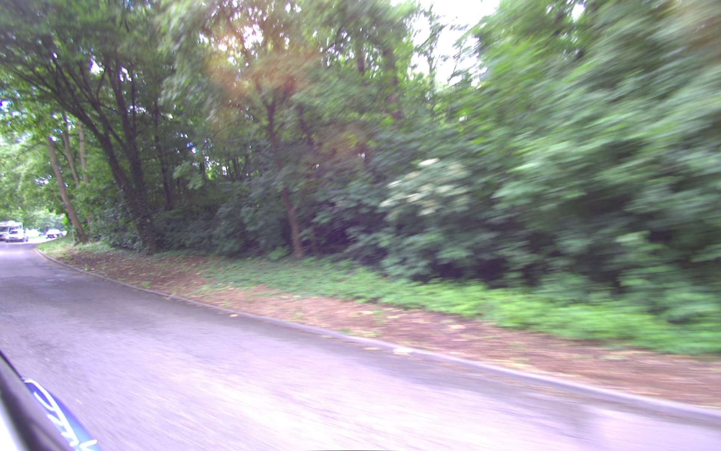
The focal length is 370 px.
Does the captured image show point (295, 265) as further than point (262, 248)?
No

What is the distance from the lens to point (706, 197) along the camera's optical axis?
3.82 metres

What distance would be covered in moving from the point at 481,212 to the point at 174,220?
1418cm

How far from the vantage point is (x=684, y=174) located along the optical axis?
15.1ft

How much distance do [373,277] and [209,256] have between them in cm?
844

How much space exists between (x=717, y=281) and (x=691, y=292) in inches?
16.8

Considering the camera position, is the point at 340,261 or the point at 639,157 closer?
the point at 639,157

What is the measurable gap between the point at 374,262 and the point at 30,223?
92.7 meters

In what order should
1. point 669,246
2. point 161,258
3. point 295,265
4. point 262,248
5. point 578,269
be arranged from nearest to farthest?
point 669,246, point 578,269, point 295,265, point 262,248, point 161,258

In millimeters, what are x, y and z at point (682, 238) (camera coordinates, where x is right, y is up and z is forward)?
(3988, -167, 4558)

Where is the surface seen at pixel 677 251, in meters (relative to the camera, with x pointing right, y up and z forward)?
(4.05, -0.34, 4.70)

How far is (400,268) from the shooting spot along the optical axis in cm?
692

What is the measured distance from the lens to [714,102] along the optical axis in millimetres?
3741

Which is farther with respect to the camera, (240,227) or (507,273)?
(240,227)

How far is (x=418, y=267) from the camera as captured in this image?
6680 mm

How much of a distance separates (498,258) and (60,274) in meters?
16.4

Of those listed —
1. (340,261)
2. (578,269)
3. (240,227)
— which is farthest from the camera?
(240,227)

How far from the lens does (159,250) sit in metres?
15.2

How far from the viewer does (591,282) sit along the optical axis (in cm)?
491

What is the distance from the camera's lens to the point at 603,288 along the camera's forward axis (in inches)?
205

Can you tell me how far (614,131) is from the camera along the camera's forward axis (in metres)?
4.36

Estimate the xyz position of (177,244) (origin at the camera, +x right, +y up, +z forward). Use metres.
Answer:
(-7.14, -0.79, 15.10)

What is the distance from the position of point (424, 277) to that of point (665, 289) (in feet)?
11.5
